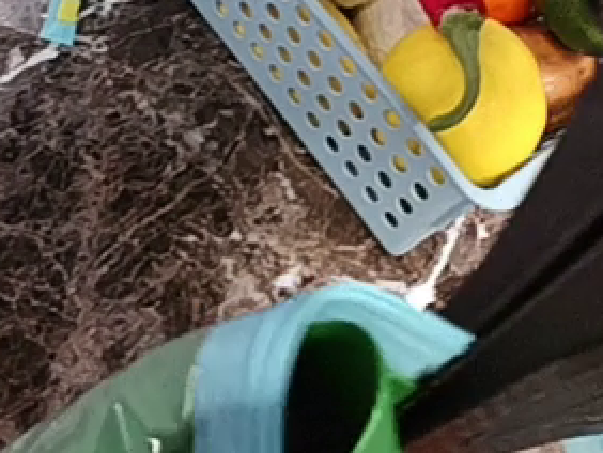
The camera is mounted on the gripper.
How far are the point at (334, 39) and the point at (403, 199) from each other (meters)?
Somewhere around 0.08 m.

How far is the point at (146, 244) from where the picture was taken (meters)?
It's roughly 0.32 m from the lens.

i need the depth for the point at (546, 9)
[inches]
It's about 14 in away.

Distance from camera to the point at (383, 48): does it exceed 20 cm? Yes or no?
yes

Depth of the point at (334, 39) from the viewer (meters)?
It's 0.29 m away.

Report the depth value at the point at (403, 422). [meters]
It's 0.11 m away.

